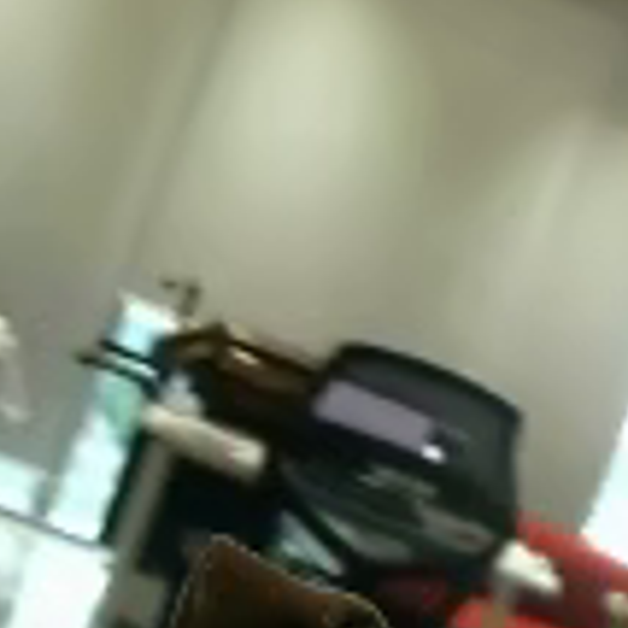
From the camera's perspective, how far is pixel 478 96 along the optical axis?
3.267m

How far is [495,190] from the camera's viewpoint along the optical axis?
3.281 meters

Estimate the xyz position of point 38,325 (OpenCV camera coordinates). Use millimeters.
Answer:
(-613, 26, 3135)

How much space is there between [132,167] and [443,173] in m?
0.705

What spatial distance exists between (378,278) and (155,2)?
0.786m

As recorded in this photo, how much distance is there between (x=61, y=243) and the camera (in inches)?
123.51

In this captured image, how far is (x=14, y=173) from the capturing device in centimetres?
311.7

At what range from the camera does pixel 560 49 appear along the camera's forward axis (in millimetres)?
3289

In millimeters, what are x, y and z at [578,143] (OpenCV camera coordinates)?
(608, -391, 3305)

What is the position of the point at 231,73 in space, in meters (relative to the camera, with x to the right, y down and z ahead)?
(-0.183, -0.534, 3.186)

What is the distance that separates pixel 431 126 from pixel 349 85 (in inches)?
8.23

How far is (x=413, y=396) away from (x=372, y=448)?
105 millimetres

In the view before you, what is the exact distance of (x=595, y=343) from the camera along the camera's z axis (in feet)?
10.934

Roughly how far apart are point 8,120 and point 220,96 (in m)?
0.467

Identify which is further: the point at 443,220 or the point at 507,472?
the point at 443,220

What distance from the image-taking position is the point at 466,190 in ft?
10.733

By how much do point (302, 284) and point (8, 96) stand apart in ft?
2.513

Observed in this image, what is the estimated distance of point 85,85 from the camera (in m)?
3.136

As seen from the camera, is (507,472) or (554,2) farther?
(554,2)

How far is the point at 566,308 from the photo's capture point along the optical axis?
130.63 inches

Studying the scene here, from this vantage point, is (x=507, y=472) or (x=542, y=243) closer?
(x=507, y=472)
